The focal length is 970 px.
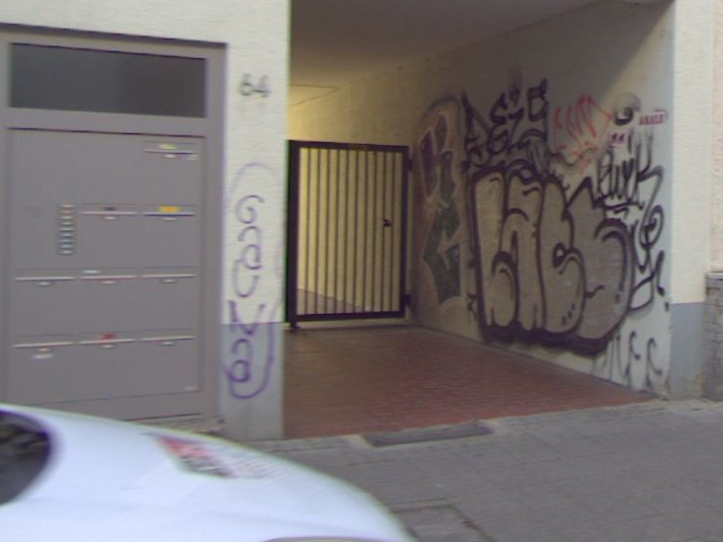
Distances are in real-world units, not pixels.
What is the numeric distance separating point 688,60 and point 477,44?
3235mm

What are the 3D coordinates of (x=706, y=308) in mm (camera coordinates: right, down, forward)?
(2492, 276, 6760)

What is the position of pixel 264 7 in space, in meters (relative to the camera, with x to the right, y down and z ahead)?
(-0.53, -1.45, 5.69)

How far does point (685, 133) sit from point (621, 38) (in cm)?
97

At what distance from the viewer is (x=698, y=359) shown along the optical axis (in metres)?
6.92

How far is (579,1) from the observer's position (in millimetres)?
7700

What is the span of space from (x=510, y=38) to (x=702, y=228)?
9.80 ft

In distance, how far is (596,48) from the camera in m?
7.55

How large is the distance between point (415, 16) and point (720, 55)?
3.00 metres

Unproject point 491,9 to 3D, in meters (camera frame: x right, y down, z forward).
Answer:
(1.13, -2.19, 8.34)

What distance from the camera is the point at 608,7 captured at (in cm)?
737

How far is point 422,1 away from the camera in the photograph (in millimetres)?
8210

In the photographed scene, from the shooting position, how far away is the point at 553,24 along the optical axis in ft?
26.8

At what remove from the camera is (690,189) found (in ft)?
22.2

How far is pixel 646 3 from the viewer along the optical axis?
6.91 metres

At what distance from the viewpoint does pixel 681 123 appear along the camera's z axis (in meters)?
6.70

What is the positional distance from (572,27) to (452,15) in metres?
1.27
